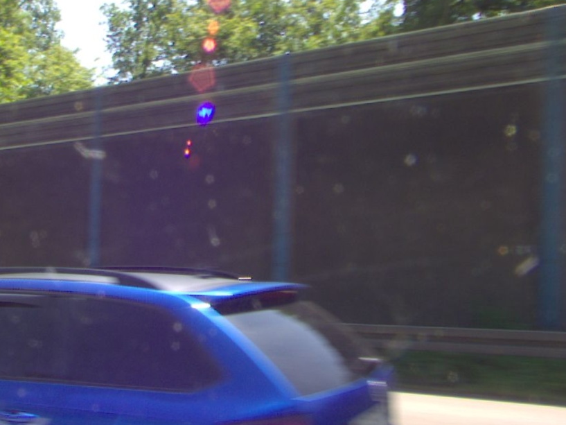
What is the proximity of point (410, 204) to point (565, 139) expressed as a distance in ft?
7.19

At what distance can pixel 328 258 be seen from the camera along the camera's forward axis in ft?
37.4

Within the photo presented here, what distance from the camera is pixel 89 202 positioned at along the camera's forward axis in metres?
13.4

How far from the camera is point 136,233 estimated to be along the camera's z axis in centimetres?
1279

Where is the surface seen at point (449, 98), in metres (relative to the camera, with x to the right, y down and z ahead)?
(2.42, -1.63, 11.05)

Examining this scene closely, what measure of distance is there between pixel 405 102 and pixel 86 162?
6.24 meters

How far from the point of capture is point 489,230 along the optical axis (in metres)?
10.6

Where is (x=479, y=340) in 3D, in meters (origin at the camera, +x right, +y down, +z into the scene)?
(2.42, 1.57, 9.11)

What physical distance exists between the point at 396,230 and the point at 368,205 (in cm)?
58

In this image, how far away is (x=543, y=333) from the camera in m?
8.81

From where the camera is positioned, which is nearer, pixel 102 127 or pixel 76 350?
pixel 76 350

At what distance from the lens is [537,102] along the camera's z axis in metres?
10.6

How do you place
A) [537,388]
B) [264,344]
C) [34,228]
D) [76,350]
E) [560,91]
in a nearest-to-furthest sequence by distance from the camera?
[264,344]
[76,350]
[537,388]
[560,91]
[34,228]

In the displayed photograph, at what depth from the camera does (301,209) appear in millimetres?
11665

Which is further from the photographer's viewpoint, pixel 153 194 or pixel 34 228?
pixel 34 228

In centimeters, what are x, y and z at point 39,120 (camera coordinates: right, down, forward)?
(-522, -193, 1409)

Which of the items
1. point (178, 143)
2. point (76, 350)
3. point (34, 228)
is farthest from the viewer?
point (34, 228)

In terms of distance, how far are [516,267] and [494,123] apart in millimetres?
2041

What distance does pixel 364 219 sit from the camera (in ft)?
37.0

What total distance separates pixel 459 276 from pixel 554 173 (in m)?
1.85

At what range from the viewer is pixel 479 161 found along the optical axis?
10756 mm

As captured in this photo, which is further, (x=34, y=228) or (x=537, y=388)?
(x=34, y=228)

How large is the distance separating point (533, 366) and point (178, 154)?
677cm
